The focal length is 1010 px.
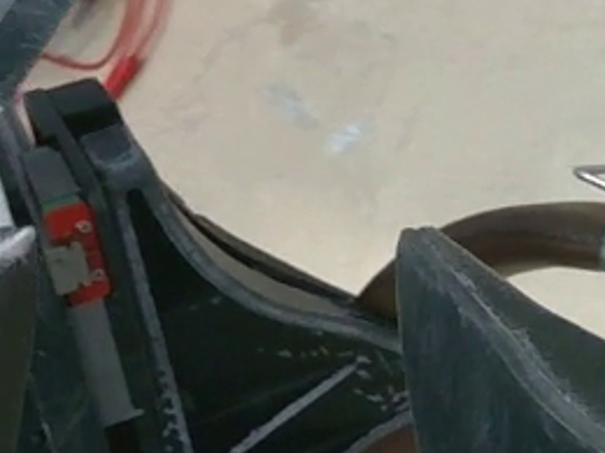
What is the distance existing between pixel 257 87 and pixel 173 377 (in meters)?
0.28

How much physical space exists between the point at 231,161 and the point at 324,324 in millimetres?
260

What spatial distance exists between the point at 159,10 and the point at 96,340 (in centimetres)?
37.3

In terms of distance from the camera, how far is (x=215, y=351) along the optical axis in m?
0.21

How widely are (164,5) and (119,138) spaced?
0.35 m

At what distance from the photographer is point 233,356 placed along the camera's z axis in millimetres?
219

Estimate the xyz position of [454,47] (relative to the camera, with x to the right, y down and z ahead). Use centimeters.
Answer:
(5.8, -7.0, 39.2)

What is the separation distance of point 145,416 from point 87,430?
1.4 centimetres

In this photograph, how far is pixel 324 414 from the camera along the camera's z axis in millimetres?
240

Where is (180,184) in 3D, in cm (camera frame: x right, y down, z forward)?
(-6.3, -2.2, 50.8)

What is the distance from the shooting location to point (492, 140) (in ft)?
1.24

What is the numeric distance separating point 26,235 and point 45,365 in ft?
0.15

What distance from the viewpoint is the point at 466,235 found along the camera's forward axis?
0.22 meters

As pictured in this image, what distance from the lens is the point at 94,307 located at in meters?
0.18

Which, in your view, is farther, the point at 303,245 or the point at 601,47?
the point at 303,245

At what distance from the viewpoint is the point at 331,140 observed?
43.6cm

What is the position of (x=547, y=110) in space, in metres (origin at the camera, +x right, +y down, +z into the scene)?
(0.085, -0.041, 0.361)

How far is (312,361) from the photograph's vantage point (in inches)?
9.13

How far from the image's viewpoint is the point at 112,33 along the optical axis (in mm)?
563
